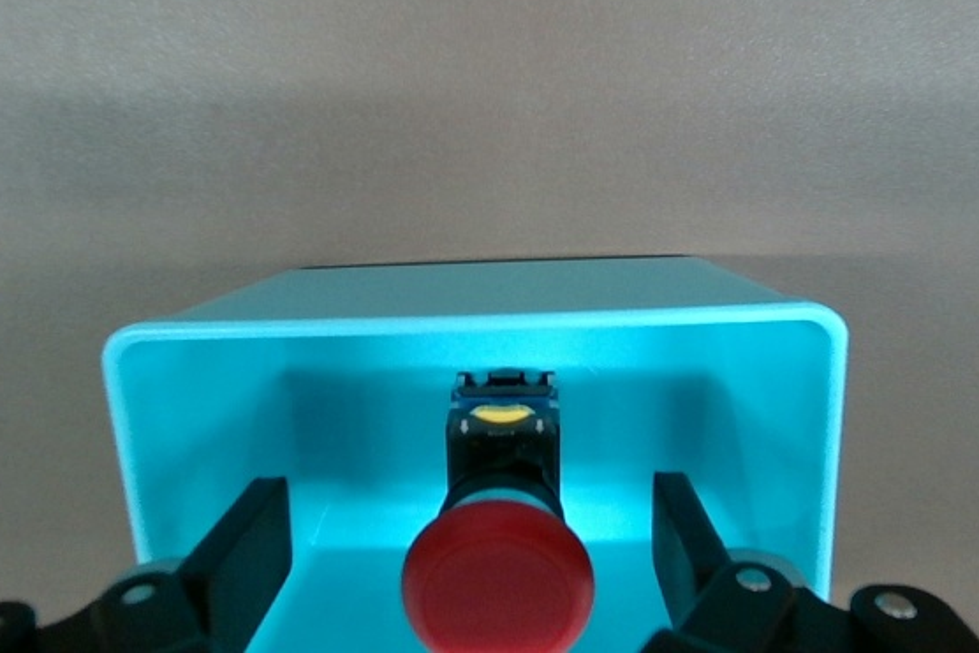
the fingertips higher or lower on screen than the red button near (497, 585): higher
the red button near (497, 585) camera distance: 5.1 inches
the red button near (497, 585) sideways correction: right 0.3 inches
